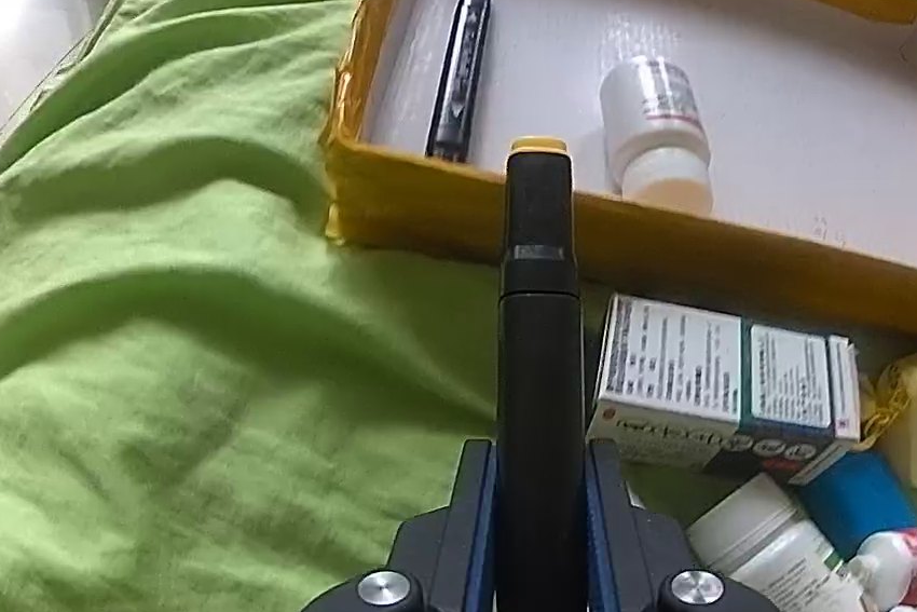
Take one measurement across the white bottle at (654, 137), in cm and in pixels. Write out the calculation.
Physical span ≈ 3.4 cm
Edges: (606, 143), (703, 132)
Span in the image = sqrt((703 - 606)^2 + (143 - 132)^2) = 98 px
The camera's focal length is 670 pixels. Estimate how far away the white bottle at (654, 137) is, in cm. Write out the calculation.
Depth = focal length * physical span / span in the image = 670 * 3.4 / 98 = 23.2 cm
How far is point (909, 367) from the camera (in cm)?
20.6
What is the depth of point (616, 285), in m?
0.212
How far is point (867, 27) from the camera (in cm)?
35.7
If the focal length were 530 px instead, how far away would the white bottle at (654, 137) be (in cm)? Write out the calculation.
Depth = focal length * physical span / span in the image = 530 * 3.4 / 98 = 18.4 cm
